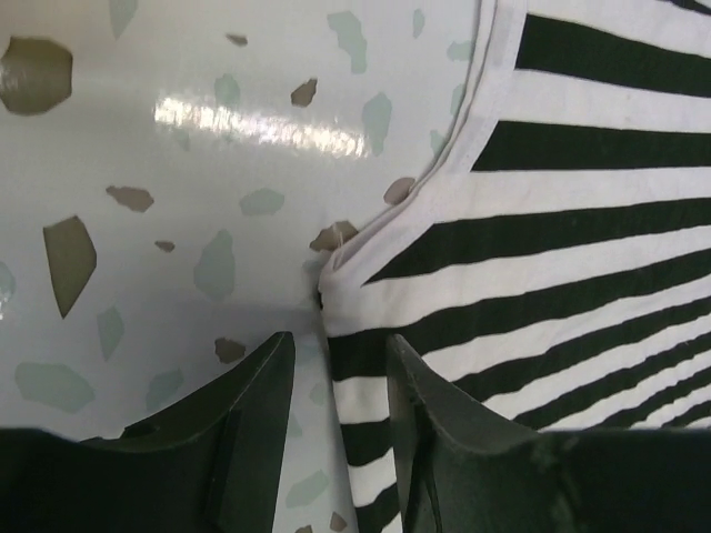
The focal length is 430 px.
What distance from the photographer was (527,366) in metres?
0.226

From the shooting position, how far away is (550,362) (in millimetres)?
236

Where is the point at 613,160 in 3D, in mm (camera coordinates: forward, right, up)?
(216, 126, 55)

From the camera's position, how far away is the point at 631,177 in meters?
0.228

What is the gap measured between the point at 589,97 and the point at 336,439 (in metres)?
0.187

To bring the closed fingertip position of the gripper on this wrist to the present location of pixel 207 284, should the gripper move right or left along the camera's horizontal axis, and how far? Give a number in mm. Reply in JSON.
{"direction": "left", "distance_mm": 39}

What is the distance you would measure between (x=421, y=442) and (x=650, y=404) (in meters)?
0.331

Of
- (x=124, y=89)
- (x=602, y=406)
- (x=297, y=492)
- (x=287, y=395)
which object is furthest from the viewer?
(x=602, y=406)

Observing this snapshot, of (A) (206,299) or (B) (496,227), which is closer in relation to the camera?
(A) (206,299)

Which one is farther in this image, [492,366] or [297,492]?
[492,366]

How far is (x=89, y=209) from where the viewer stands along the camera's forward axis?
11.2cm

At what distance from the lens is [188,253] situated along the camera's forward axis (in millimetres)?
127

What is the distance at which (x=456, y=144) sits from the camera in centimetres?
16.5

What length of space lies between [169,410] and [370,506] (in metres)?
0.141

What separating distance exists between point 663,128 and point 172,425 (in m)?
0.270

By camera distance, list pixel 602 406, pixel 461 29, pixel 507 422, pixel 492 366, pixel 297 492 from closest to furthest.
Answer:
pixel 507 422 < pixel 461 29 < pixel 297 492 < pixel 492 366 < pixel 602 406

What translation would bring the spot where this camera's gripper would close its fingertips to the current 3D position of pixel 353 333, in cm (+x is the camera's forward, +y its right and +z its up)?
(1.3, 0.5, 0.1)

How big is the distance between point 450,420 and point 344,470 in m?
0.124

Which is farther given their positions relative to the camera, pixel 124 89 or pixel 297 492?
pixel 297 492

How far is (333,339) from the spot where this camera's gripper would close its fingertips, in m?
0.010

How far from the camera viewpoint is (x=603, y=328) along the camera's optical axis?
255 mm

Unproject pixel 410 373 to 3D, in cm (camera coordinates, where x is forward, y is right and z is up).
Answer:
(10.3, 1.1, -2.5)

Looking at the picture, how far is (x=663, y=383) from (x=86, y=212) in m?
0.378

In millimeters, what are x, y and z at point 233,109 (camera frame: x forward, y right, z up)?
(122, -37, 46)

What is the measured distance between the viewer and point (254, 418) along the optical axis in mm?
90

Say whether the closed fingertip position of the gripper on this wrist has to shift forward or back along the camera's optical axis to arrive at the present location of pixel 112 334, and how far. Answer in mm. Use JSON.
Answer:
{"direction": "back", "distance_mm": 25}

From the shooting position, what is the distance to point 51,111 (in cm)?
10.2
